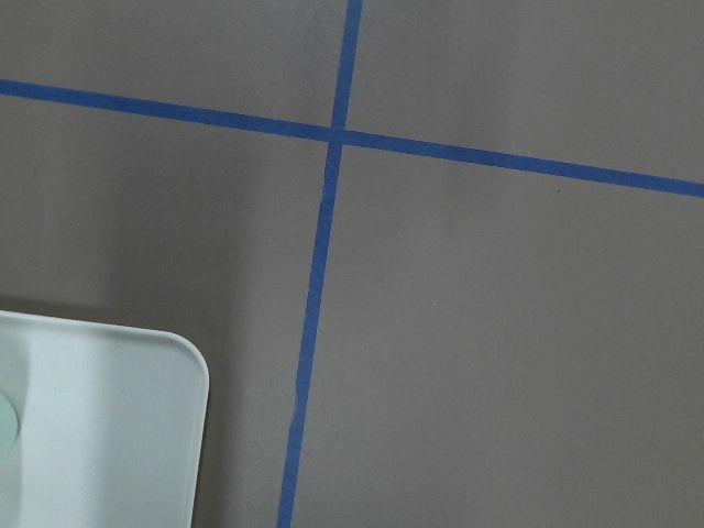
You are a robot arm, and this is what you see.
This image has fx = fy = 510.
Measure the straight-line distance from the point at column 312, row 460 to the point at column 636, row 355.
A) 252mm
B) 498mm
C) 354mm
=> A
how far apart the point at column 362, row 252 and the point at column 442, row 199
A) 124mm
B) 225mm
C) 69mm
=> C
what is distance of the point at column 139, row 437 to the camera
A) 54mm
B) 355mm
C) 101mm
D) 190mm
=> B
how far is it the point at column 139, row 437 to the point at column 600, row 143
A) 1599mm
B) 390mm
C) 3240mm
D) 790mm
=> B
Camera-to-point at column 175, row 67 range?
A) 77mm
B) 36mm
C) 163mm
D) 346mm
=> D
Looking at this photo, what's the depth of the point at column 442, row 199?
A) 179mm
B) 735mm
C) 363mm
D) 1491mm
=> C
